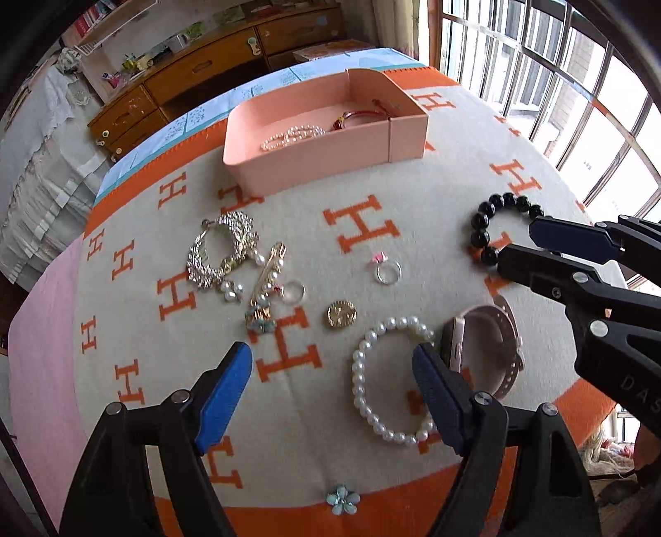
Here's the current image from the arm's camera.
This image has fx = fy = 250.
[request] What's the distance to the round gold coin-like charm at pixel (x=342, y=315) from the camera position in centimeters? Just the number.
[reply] 16.6
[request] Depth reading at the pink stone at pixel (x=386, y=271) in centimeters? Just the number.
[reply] 17.5
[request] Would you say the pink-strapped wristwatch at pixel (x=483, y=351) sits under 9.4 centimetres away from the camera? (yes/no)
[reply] No.
